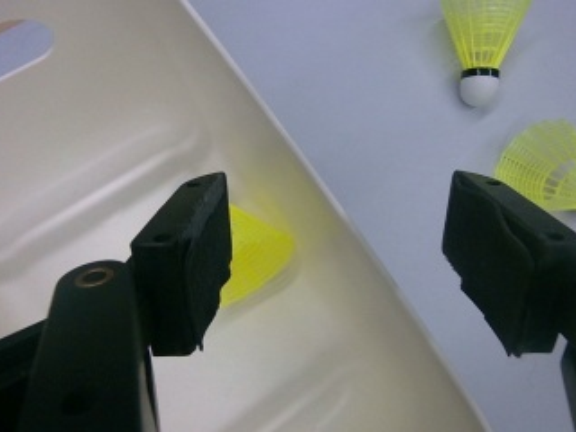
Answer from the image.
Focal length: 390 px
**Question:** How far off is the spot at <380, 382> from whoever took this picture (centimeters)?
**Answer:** 24.5 cm

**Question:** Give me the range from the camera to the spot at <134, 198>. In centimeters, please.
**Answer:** 26.7 cm

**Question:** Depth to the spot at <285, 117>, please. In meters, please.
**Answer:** 0.285 m

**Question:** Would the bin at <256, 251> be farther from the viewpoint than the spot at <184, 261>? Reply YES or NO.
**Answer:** YES

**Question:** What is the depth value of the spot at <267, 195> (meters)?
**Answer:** 0.271 m

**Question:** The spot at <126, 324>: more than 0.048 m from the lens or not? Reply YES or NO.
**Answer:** YES

